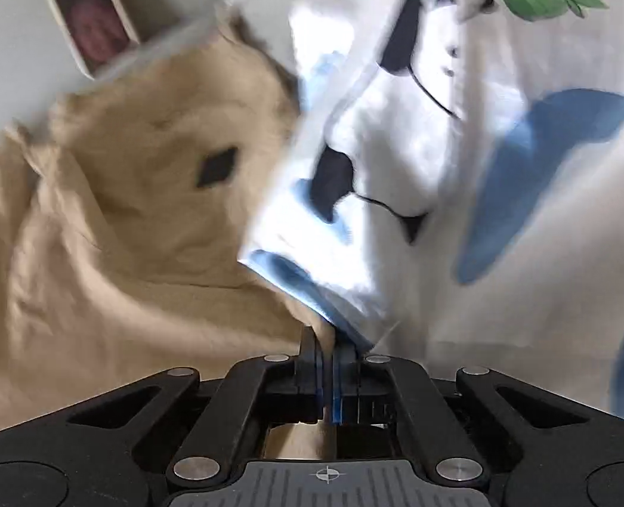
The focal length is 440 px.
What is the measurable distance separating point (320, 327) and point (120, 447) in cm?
7.3

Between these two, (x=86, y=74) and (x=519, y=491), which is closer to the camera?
(x=519, y=491)

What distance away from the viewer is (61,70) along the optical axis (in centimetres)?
48.4

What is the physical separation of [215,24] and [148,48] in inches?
3.97

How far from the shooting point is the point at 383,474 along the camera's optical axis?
2.21 inches

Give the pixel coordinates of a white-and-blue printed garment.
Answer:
[562,132]

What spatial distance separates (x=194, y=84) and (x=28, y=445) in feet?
1.06

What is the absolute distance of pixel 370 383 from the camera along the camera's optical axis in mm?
96

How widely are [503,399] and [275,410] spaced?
4.5 cm

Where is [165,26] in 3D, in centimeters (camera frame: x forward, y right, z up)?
(46.6, -17.8, 26.9)

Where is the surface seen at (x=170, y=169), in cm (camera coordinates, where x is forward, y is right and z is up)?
(29.3, -9.7, 5.7)

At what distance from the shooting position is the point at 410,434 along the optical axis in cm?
6.8

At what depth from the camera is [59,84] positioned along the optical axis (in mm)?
493

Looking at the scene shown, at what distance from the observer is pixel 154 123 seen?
0.32 meters

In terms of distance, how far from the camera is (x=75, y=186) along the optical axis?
10.71 inches

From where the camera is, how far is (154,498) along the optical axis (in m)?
0.05

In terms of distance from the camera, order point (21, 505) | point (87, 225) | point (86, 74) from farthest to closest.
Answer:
point (86, 74) > point (87, 225) > point (21, 505)

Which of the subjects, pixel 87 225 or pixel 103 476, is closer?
pixel 103 476
